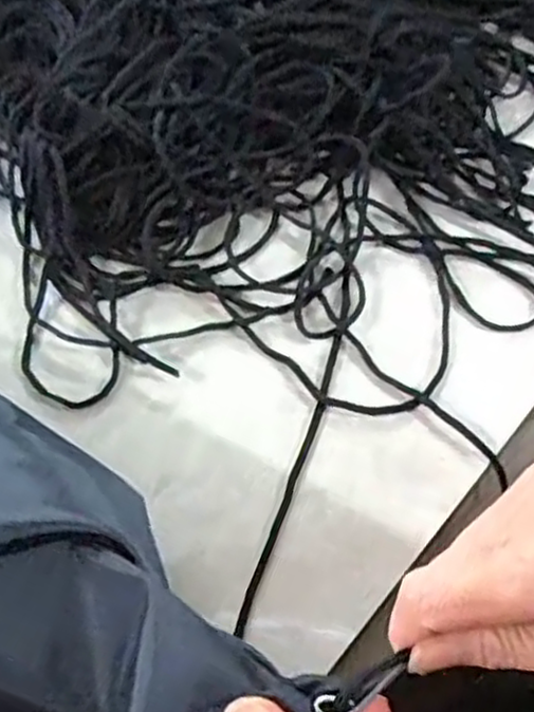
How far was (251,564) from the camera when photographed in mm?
354

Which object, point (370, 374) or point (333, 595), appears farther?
point (370, 374)

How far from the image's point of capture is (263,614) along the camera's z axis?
1.117 feet

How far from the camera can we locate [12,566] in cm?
27.0

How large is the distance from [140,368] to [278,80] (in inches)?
7.70

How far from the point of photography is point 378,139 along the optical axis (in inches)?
18.70

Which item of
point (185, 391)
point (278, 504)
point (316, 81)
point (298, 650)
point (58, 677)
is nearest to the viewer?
point (58, 677)

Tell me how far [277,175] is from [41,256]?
0.146 meters

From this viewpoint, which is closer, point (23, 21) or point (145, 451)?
point (145, 451)

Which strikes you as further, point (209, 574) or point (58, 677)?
point (209, 574)

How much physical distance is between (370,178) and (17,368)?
231mm

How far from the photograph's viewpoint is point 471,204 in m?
0.457

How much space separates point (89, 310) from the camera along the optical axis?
460 millimetres

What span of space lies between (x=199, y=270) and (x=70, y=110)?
124 mm

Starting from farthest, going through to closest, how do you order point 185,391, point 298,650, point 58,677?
1. point 185,391
2. point 298,650
3. point 58,677

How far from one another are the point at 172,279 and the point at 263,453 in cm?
12.5

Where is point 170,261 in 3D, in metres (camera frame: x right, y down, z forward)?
(-0.053, -0.051, 0.463)

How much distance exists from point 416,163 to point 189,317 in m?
0.164

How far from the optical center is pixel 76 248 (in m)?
0.476

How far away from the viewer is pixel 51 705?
0.264 m

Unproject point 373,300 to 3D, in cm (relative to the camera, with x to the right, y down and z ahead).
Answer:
(6.0, -2.9, 43.1)

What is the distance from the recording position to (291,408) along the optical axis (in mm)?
402

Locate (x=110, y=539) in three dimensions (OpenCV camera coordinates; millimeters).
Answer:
(-53, 64, 266)
